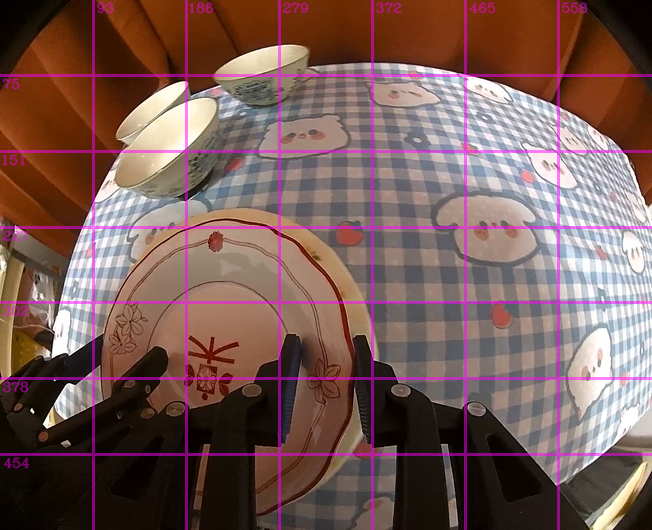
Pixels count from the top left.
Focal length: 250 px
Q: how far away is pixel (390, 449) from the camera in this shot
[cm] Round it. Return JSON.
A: {"value_cm": 14}
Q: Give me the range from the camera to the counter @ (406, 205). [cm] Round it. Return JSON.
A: {"value_cm": 20}
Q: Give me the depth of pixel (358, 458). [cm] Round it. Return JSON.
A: {"value_cm": 14}
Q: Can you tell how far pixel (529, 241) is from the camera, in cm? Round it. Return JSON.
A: {"value_cm": 18}
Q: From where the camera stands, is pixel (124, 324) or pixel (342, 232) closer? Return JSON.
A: {"value": "pixel (124, 324)"}
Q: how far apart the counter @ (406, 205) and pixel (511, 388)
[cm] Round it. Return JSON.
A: {"value_cm": 18}
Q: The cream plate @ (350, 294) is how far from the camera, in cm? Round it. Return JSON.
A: {"value_cm": 13}
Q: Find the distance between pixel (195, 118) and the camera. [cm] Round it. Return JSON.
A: {"value_cm": 20}
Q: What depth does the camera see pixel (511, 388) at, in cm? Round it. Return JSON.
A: {"value_cm": 14}
